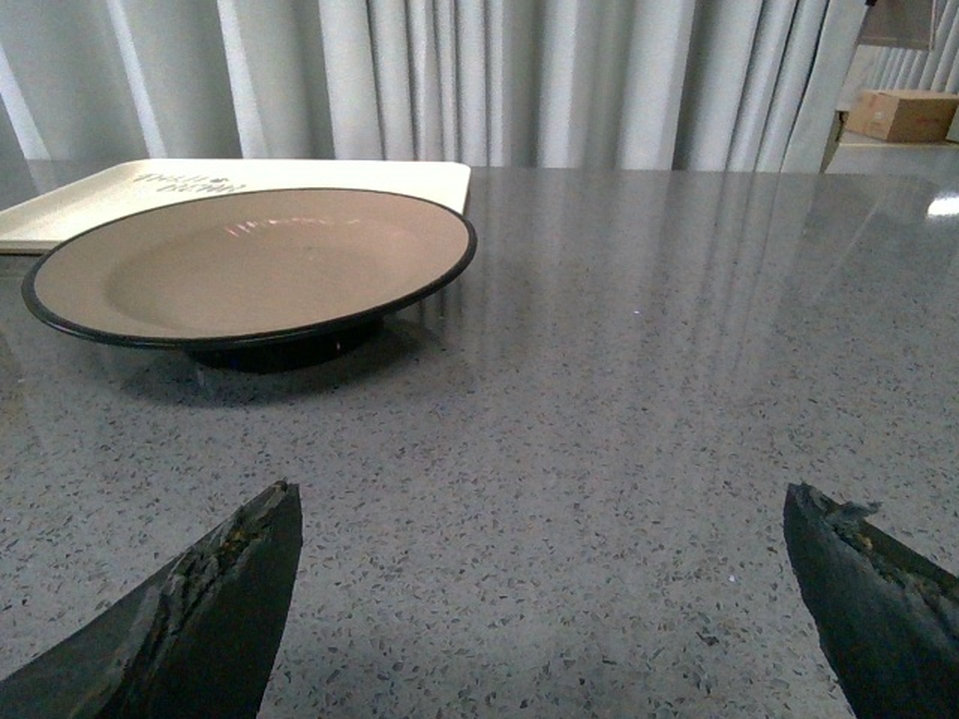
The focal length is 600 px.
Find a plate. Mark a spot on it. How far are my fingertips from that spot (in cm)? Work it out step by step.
Where the fingertips would meet: at (526, 500), depth ≈ 10.0 cm
Plate: at (247, 262), depth ≈ 38.4 cm
Forward = object depth - fingertip depth = 38.4 - 10.0 = 28.4 cm
Right of the fingertips ≈ -15.8 cm
Down from the fingertips ≈ -9.0 cm
Straight-line distance = sqrt(forward^2 + right^2 + down^2) = sqrt(28.4^2 + (-15.8)^2 + (-9.0)^2) = 33.7 cm
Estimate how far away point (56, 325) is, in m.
0.252
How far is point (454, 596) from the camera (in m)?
0.189
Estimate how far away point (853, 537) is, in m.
0.084
